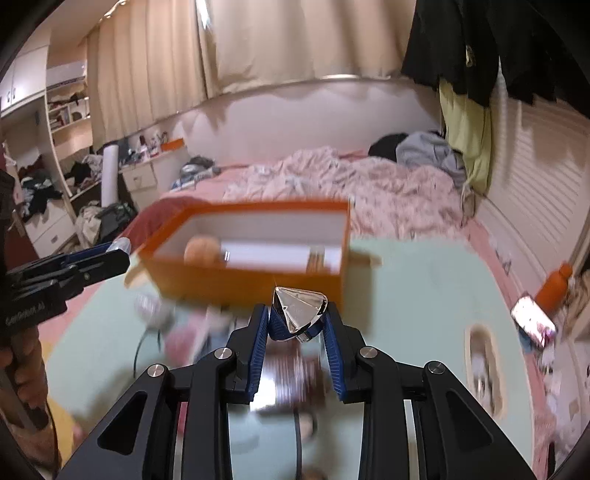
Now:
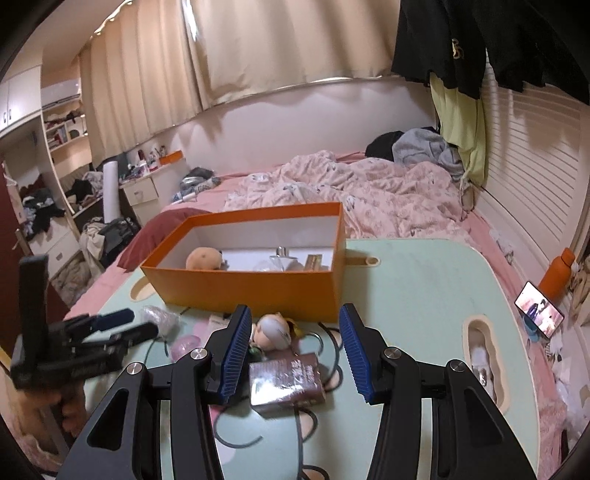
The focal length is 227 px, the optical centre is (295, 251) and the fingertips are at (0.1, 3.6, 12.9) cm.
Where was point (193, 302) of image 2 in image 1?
[190, 293]
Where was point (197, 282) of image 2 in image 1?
[195, 272]
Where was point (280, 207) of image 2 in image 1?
[281, 201]
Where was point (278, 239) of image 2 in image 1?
[278, 232]
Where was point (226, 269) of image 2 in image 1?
[225, 260]
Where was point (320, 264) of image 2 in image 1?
[323, 262]
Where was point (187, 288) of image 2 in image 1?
[185, 278]
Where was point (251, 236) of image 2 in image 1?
[250, 228]
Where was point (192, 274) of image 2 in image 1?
[190, 264]
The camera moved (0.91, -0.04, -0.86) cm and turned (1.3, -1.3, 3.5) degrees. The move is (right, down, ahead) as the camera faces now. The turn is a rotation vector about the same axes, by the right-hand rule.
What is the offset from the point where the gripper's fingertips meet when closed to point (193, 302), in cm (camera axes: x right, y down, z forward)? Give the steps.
Same point in image 1: (190, 293)
Lens distortion: small
Corrected for the turn = (190, 293) rotated by (-1.3, 1.3, -3.5) degrees = (199, 304)
Disparity in x = 199 − 193 = 6 px, too small to triangulate
Depth ≈ 24.7 cm
Right of the camera ≈ -12.1 cm
Down from the camera ≈ 6.2 cm
Offset = (right, down, depth) − fingertips = (-12.1, 6.2, 24.7) − (0.1, 3.6, 12.9) = (-12.2, 2.6, 11.8) cm
Between the fingers? no
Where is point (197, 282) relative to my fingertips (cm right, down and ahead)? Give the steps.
Same point in image 1: (195, 272)
Lens distortion: small
Corrected for the turn = (195, 272) rotated by (-1.3, 1.3, -3.5) degrees = (202, 283)
Disparity in x = 202 − 197 = 5 px, too small to triangulate
Depth ≈ 21.5 cm
Right of the camera ≈ -9.9 cm
Down from the camera ≈ 3.2 cm
Offset = (right, down, depth) − fingertips = (-9.9, 3.2, 21.5) − (0.1, 3.6, 12.9) = (-10.0, -0.4, 8.6) cm
Between the fingers? no
